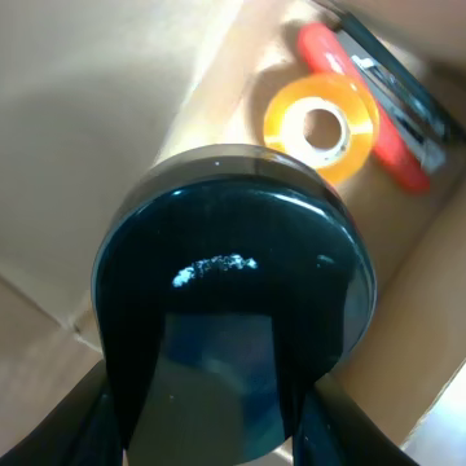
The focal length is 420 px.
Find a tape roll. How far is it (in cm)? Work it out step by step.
Pixel: (326, 91)
Edges: (277, 93), (371, 148)
Span in the image = √((371 − 277)² + (148 − 93)²) = 109 px
Physical span ≈ 5.4 cm
Distance = focal length × physical span ÷ span in the image = 420 × 5.4 ÷ 109 = 20.8 cm
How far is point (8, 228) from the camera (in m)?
0.27
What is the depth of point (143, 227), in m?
0.07
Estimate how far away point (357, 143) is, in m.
0.20
